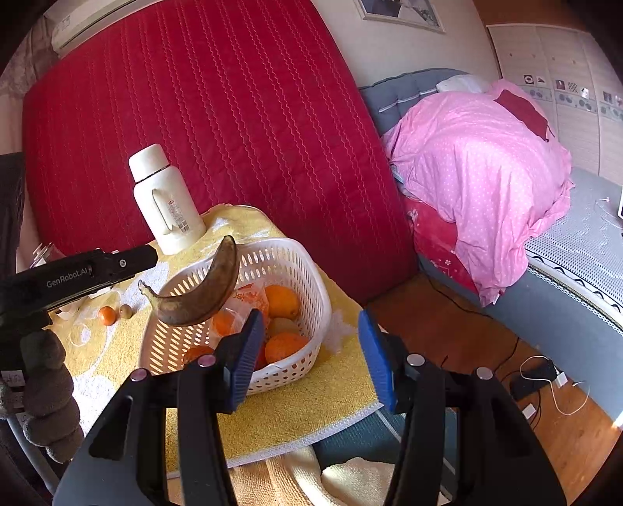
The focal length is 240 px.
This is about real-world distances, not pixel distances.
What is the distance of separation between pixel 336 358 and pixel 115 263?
192mm

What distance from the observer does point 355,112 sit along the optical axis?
0.955 meters

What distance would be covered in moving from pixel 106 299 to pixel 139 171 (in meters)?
0.293

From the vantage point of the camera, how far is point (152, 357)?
0.161 m

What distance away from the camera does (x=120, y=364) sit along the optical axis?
23.5 centimetres

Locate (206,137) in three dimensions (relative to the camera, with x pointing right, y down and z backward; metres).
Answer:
(-0.407, -0.471, -0.810)

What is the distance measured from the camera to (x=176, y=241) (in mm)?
471

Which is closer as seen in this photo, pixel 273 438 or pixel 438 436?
pixel 438 436

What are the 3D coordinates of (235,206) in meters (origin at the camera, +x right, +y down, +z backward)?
(-0.194, -0.128, -0.604)

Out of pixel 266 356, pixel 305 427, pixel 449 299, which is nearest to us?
pixel 305 427

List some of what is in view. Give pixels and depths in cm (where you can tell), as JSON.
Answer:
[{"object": "banana", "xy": [203, 292], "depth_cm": 20.2}, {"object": "basket", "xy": [304, 269]}]

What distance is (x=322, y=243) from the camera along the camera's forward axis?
102.3 centimetres

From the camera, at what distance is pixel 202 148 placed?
815mm

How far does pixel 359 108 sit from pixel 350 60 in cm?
54.0

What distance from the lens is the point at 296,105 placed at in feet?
2.888

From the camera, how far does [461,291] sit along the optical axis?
0.932 meters

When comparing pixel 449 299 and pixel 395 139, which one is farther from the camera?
pixel 395 139

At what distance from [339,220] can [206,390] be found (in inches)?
39.15
